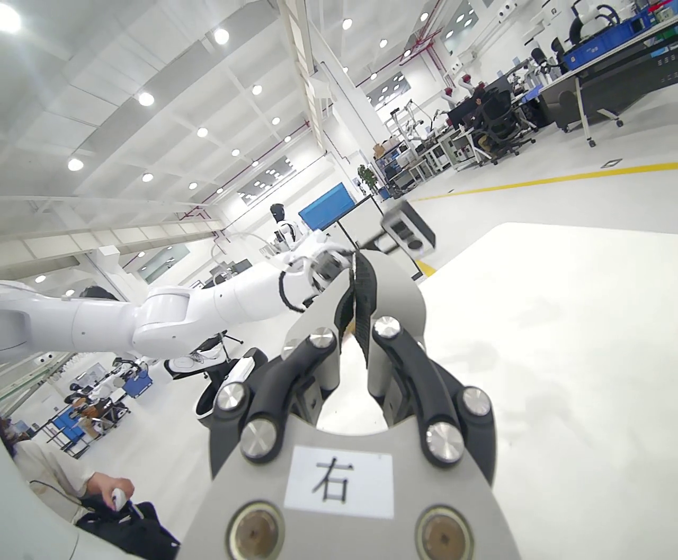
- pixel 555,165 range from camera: 2.67 metres
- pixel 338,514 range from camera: 0.05 metres
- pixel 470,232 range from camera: 2.68 metres
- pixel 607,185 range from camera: 1.77 metres
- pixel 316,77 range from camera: 4.78 metres
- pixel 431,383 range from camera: 0.07 metres
